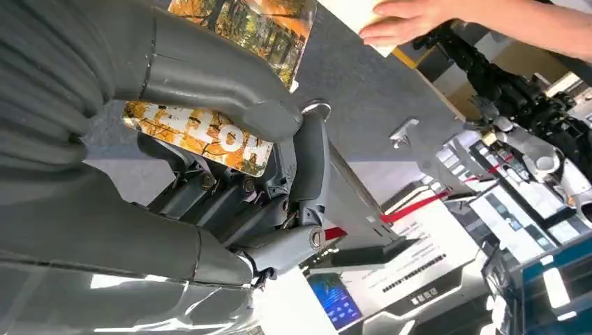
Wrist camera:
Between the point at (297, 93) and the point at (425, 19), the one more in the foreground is the point at (425, 19).
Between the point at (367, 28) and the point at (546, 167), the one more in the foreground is the point at (367, 28).
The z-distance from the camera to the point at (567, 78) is 1.77 m.
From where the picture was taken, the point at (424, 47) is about 2.05 m away.
